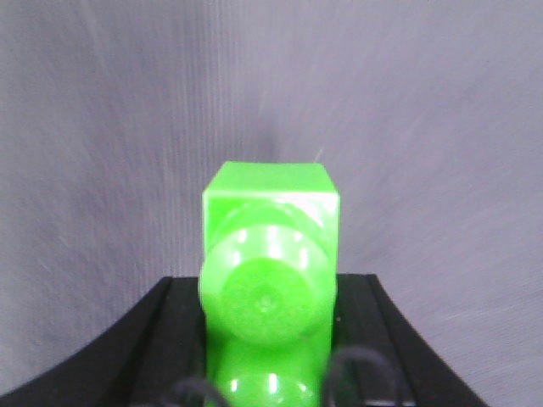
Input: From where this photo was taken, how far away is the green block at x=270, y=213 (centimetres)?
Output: around 9 centimetres
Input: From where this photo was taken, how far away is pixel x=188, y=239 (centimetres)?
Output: around 19 centimetres
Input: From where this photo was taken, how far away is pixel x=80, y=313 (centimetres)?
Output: around 19 centimetres
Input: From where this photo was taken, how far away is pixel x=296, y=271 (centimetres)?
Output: around 9 centimetres
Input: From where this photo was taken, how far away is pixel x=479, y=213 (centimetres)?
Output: around 18 centimetres
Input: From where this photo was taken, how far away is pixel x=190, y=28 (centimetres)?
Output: around 19 centimetres
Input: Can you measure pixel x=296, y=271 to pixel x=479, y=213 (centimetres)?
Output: around 13 centimetres
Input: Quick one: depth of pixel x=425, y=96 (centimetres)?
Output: around 18 centimetres
